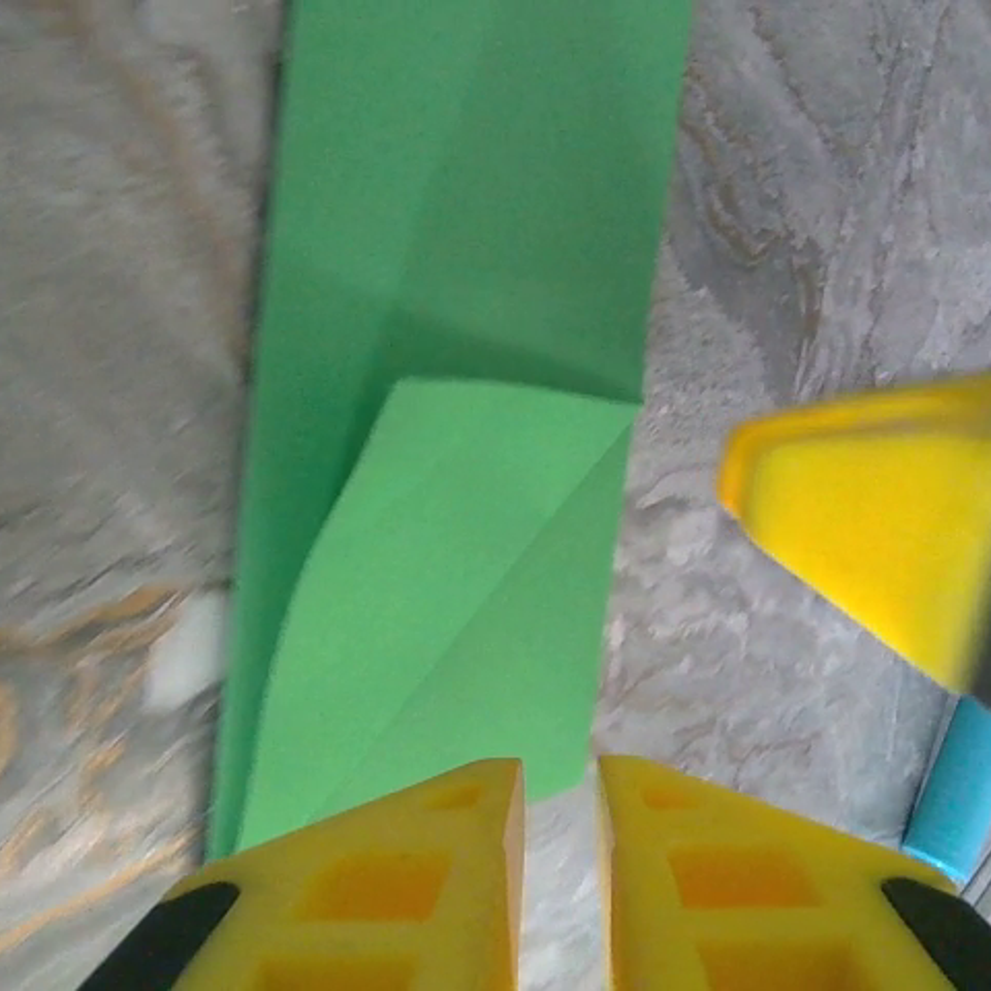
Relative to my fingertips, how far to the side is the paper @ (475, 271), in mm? 15 mm to the left or so.
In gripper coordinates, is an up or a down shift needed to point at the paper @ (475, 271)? You'd move up.
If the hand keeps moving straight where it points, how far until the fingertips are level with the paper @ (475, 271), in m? 0.088 m or so.
